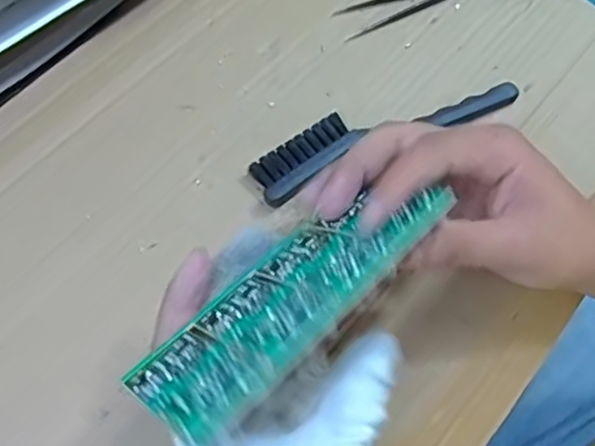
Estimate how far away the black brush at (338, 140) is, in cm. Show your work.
Edges: (263, 194), (514, 84)
Actual size parallel to the image plane ~ 16.5 cm
Apparent size = sqrt((514 - 263)**2 + (194 - 84)**2) = 274 px
Focal length ~ 630 px
Distance = focal length * actual size / apparent size = 630 * 16.5 / 274 = 37.9 cm
